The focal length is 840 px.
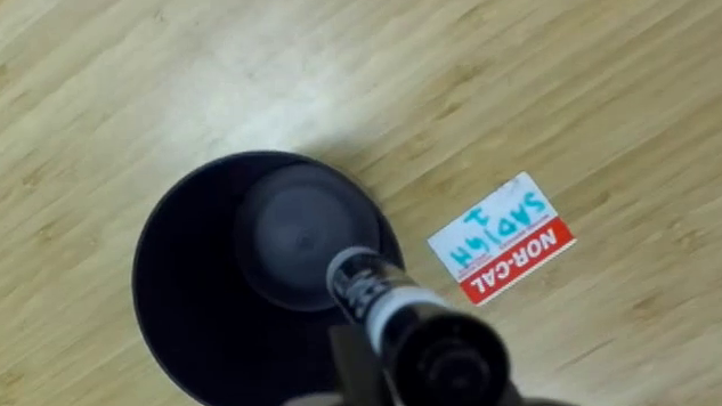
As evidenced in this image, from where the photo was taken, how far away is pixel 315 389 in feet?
0.959

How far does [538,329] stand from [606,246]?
1.78 inches

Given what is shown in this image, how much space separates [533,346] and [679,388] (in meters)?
0.065

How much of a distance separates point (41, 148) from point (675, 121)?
27.5 centimetres

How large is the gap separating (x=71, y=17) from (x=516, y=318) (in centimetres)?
23.9

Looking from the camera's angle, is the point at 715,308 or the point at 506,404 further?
the point at 715,308

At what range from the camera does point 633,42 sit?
36.1cm

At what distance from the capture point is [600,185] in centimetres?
37.0

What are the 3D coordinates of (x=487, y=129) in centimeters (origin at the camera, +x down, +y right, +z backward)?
(-3.0, 5.3, -36.9)

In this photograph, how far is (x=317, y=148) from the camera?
37.3 centimetres

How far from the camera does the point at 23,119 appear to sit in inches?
14.81

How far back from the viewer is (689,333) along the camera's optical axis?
37.7 cm

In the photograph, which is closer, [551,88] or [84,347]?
[551,88]

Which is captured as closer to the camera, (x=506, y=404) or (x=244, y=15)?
(x=506, y=404)

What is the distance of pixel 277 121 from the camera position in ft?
1.219

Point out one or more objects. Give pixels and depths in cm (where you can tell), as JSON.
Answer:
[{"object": "red-and-white sticker", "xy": [504, 240], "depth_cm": 37.5}, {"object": "marker", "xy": [370, 289]}]

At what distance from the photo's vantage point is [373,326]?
0.158 meters

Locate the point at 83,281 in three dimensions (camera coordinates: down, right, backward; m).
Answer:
(0.037, -0.132, -0.385)
